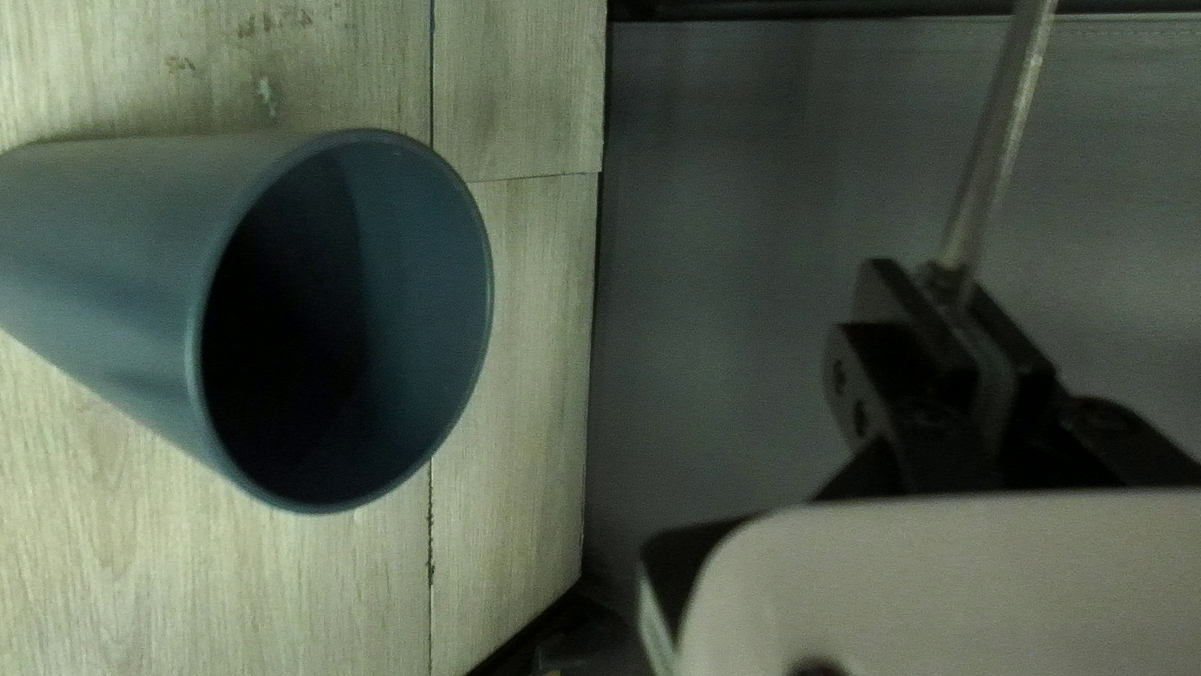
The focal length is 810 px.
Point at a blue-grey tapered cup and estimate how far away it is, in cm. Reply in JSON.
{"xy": [238, 274], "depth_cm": 27.0}
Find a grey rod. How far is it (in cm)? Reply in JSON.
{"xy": [955, 268], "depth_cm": 14.7}
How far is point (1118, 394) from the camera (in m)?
0.45
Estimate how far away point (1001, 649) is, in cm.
6.8
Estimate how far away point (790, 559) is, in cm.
7.7
